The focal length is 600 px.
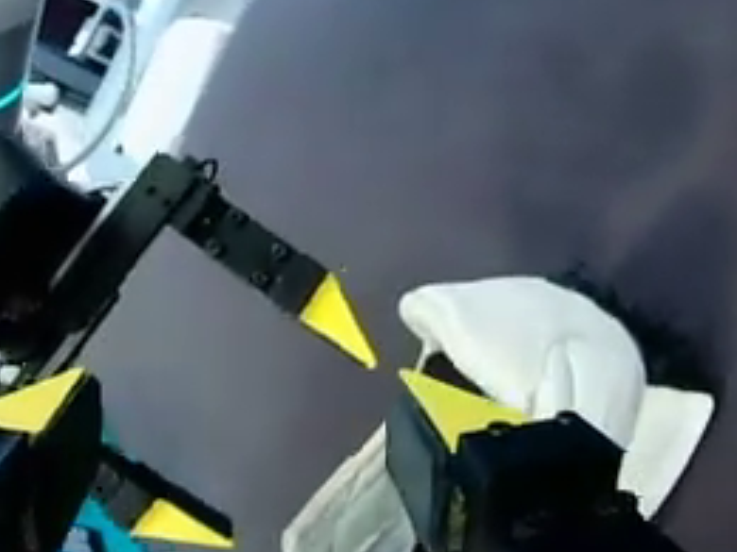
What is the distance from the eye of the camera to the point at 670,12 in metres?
0.268

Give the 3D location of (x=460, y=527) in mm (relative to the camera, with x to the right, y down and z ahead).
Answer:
(15, 38, 83)

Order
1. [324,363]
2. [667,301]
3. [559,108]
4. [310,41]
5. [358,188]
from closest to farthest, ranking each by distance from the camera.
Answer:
[667,301], [559,108], [324,363], [358,188], [310,41]

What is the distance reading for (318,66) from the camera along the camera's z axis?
59.2 centimetres

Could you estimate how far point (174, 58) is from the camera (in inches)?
50.62

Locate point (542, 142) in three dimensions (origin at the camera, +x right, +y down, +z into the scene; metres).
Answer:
(0.100, -0.070, 0.323)

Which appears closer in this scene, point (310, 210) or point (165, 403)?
point (310, 210)

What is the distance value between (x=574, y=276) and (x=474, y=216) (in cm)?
8.6

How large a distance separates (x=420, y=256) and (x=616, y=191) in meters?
0.138

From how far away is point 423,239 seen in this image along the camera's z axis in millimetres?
380

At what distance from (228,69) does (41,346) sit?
74.9 cm

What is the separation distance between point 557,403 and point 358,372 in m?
0.227

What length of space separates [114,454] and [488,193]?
0.243 m

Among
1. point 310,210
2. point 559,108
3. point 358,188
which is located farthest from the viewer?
point 310,210

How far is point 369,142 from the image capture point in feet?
1.533

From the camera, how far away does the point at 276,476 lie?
1.337ft

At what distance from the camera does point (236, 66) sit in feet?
2.726

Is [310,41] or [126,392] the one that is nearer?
[310,41]

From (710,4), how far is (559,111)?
0.107 meters

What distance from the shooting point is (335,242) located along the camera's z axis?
0.458 metres

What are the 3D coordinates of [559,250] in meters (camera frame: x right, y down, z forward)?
(0.097, -0.009, 0.293)

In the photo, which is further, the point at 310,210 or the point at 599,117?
the point at 310,210

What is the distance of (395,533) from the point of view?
21.2cm
